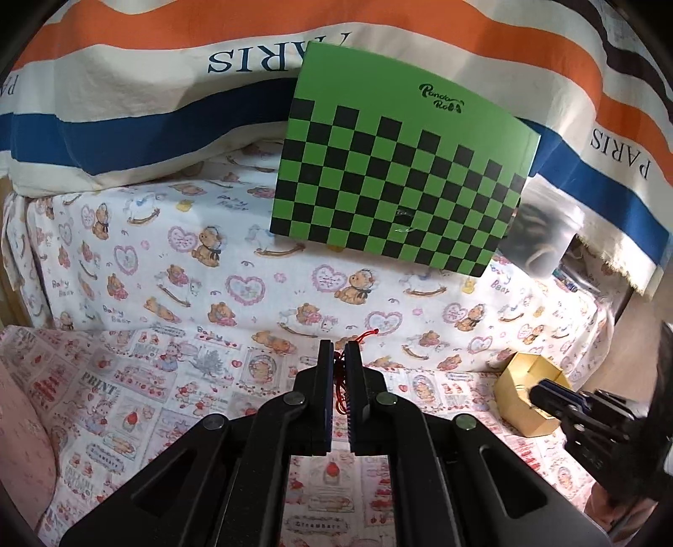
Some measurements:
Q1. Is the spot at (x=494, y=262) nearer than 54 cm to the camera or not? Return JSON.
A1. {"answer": true}

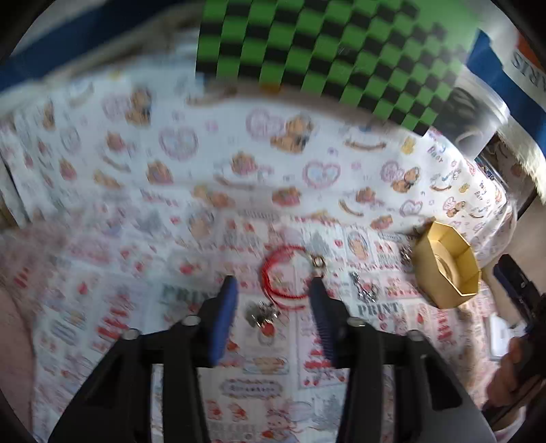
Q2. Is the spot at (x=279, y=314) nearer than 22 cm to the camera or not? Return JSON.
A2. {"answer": true}

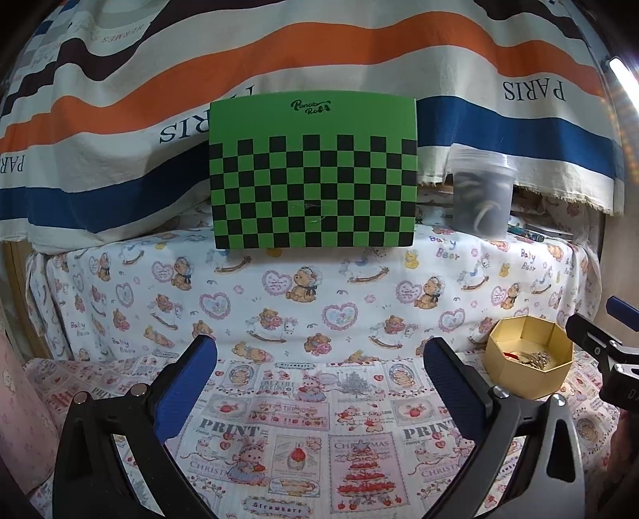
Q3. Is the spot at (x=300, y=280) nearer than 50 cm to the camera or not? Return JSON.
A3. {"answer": true}

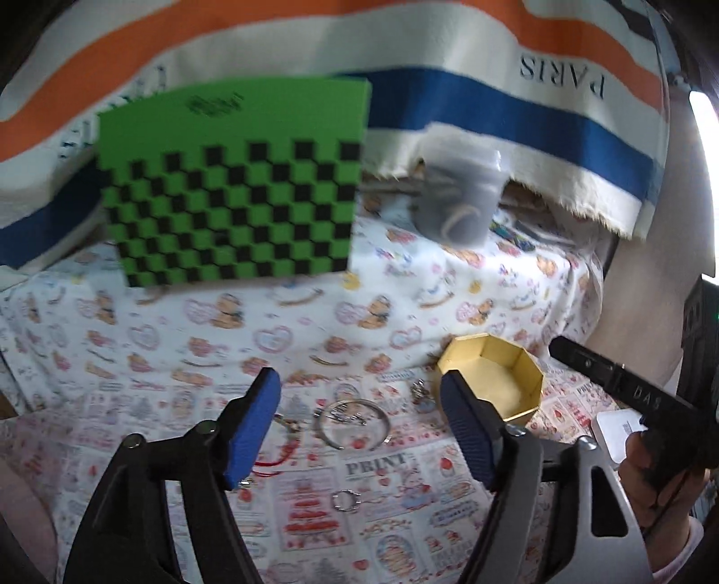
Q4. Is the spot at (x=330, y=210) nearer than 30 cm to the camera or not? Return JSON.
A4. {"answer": true}

